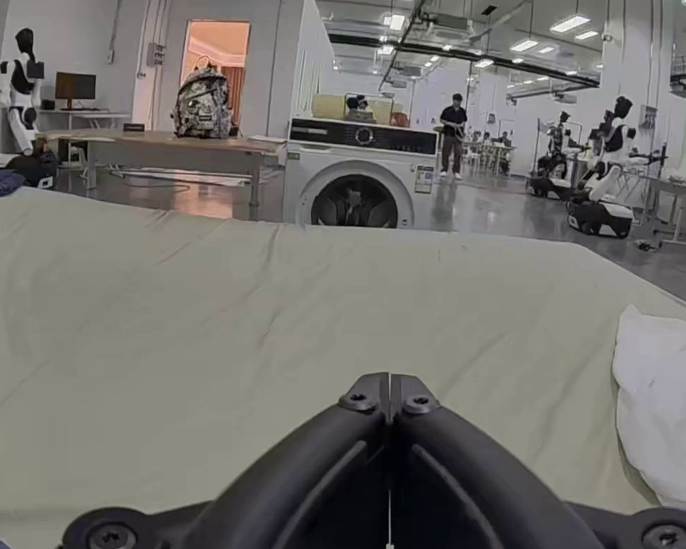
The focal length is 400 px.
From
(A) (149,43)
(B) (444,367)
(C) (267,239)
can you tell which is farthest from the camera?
(A) (149,43)

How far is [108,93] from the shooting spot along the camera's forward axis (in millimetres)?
5116

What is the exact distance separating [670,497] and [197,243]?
2.786ft

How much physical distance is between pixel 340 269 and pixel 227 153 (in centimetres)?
92.3

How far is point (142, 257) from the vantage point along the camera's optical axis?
696 mm

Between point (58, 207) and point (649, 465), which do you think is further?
point (58, 207)

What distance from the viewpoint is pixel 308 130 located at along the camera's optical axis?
1451 mm

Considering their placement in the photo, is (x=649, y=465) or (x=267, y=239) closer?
(x=649, y=465)

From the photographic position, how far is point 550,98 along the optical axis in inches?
254.52

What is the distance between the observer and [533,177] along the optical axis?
6.193 m

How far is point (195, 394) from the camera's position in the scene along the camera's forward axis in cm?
39.0

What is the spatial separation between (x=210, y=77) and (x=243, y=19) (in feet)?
17.549

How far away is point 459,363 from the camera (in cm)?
47.0

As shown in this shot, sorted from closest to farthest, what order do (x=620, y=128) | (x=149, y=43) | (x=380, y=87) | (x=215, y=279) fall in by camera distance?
(x=215, y=279) < (x=620, y=128) < (x=149, y=43) < (x=380, y=87)

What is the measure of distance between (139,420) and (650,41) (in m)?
7.655

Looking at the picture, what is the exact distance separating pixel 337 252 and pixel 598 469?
2.048 ft

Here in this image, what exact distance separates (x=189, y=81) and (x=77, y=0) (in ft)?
17.056

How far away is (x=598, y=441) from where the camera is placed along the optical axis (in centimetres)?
32.8

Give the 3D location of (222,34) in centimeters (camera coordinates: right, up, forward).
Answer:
(-214.6, 391.3, 573.2)

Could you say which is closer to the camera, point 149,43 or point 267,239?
point 267,239

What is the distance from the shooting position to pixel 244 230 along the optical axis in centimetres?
93.2

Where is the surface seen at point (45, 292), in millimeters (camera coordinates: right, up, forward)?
(-452, -48, 510)

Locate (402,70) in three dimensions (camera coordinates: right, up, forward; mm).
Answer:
(1110, 3919, 6993)
